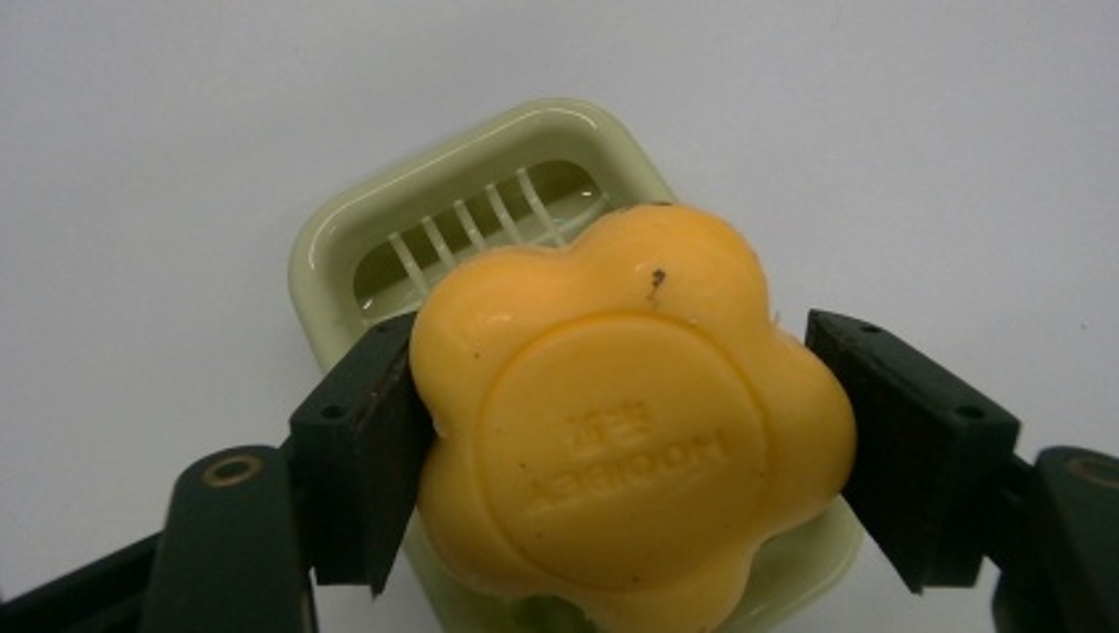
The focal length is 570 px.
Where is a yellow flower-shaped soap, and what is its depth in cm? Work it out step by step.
Pixel: (647, 423)
Endpoints: (440, 431), (848, 409)
Apparent span = sqrt((848 - 440)**2 + (431 - 409)**2) = 409 px
Real span ~ 5.4 cm
Depth = focal length * real span / apparent span = 570 * 5.4 / 409 = 7.5 cm
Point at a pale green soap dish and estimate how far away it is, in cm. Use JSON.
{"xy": [518, 183], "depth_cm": 14.3}
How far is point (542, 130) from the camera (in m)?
0.135
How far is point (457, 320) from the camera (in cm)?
7.1
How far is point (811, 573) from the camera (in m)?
0.106
